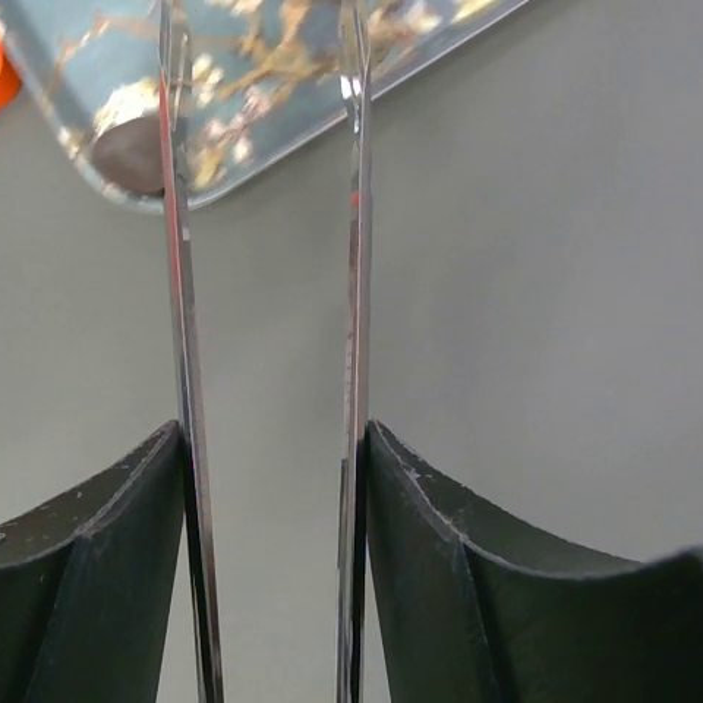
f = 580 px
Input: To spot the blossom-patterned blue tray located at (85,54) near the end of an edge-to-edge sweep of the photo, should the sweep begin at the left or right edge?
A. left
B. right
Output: B
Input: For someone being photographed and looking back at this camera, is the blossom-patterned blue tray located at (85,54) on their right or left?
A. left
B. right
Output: B
